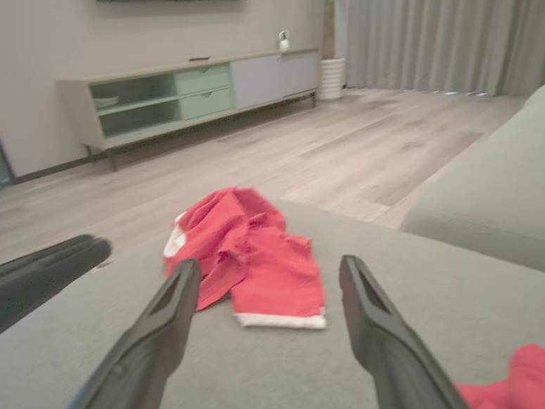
**Is point (528, 168) nearer the camera than point (94, 58), or is it the reverse? Tell me briefly.**
Point (528, 168), it seems.

**Is point (180, 386) nearer the camera than point (212, 71), or is it the reverse? Tell me briefly.**
Point (180, 386), it seems.

**Is point (159, 7) nearer the camera than point (299, 105), or is it the reverse? Tell me briefly.**
Point (159, 7), it seems.

